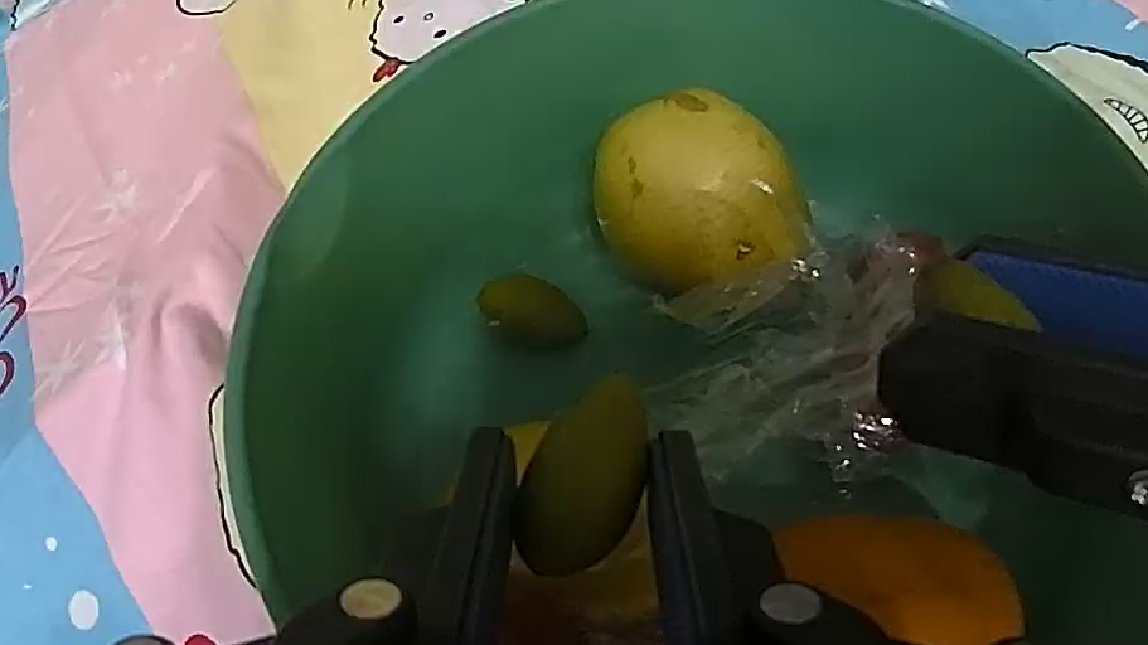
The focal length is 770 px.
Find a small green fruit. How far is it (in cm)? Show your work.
Pixel: (531, 314)
Opposite edges: (483, 287), (580, 340)
Apparent span = √((580 − 483)² + (340 − 287)²) = 111 px
True span ≈ 3.0 cm
Depth = focal length × true span / apparent span = 770 × 3.0 / 111 = 20.8 cm
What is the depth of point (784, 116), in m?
0.205
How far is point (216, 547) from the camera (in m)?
0.177
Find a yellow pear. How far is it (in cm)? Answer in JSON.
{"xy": [702, 185], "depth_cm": 18.6}
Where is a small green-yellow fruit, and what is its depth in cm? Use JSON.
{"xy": [581, 509], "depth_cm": 11.0}
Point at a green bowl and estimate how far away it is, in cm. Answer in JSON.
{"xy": [349, 306], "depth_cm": 17.2}
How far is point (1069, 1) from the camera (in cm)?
30.1
